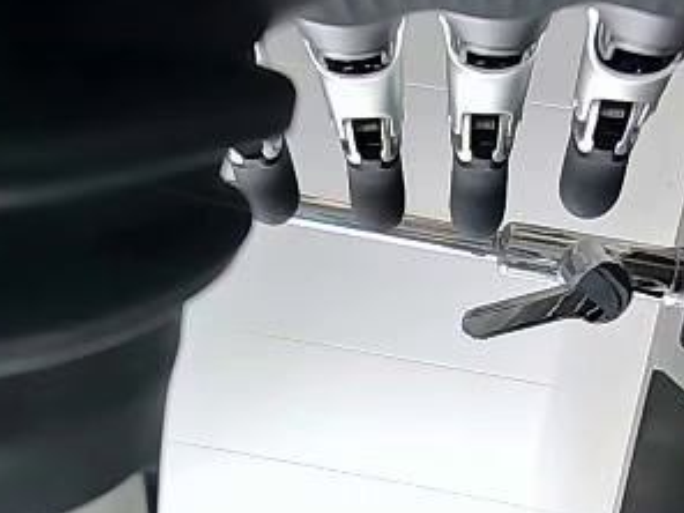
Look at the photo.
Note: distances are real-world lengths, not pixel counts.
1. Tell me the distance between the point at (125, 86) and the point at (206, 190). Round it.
1 cm
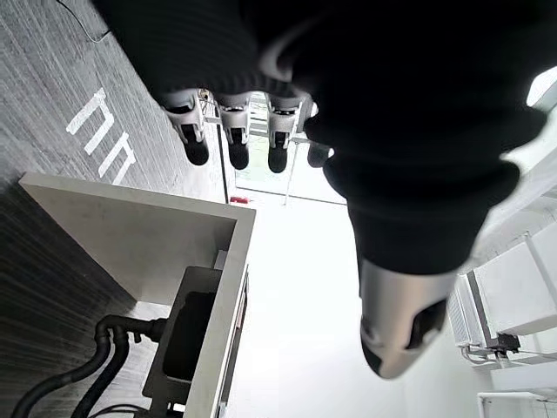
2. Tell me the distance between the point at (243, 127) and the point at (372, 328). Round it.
14 cm
